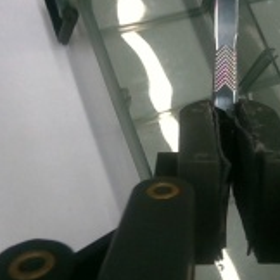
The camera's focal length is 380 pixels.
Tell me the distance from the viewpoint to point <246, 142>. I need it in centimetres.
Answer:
8.8 centimetres
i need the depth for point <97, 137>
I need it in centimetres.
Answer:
17.5 centimetres
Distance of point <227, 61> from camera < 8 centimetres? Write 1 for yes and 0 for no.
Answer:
0
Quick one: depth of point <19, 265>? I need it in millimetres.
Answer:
64 millimetres
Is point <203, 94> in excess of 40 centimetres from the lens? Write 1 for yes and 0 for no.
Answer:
0
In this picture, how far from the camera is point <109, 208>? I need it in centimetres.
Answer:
16.7 centimetres
